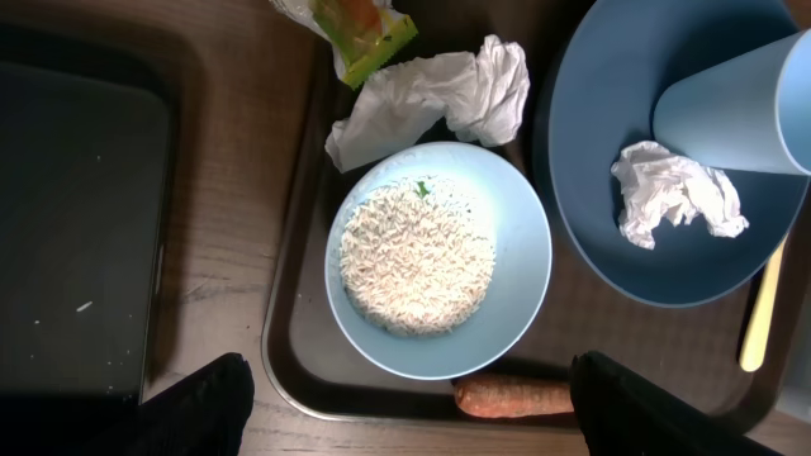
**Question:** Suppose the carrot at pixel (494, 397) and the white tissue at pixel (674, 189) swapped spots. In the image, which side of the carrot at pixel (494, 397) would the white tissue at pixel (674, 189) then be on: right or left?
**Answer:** left

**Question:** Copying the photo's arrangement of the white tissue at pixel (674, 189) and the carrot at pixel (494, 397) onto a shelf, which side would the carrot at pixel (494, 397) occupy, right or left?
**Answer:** left

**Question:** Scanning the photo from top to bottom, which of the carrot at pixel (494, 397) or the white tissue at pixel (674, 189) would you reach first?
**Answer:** the white tissue

